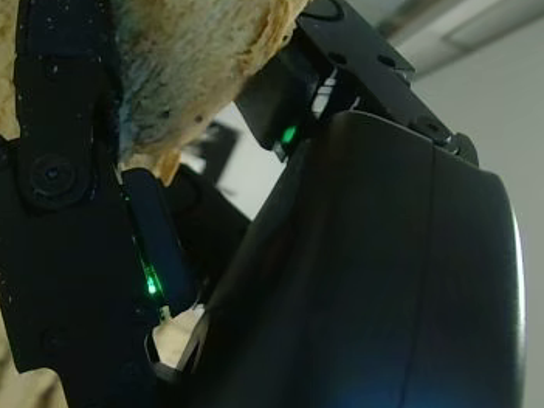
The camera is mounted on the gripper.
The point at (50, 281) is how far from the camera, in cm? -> Approx. 7 centimetres
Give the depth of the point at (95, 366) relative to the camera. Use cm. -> Approx. 7 centimetres
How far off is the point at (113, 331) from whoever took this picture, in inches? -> Approx. 3 inches
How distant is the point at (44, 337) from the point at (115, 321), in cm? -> Approx. 1 centimetre
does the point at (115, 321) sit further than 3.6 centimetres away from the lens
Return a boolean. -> True
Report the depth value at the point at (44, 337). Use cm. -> Approx. 7 centimetres
